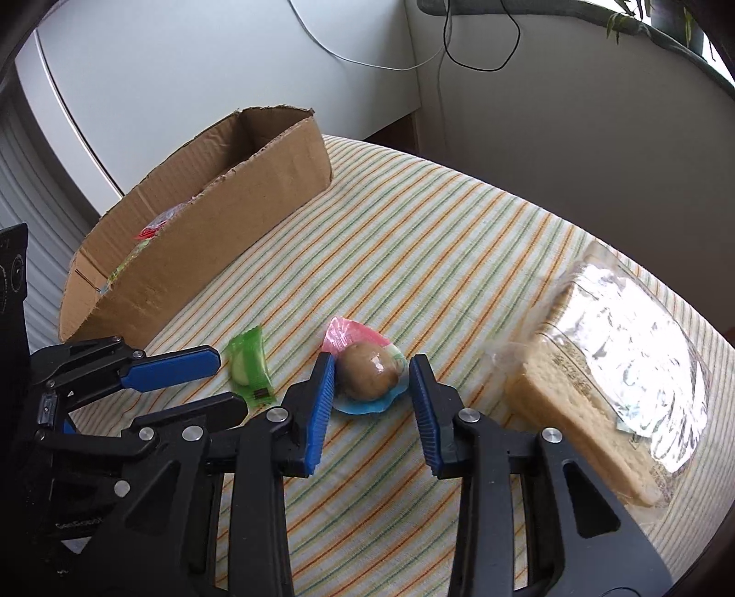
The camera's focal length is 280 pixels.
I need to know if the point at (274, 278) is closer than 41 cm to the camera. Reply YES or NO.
YES.
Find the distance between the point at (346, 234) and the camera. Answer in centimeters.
18.3
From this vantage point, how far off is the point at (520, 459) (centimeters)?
6.2
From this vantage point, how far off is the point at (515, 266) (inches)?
5.7
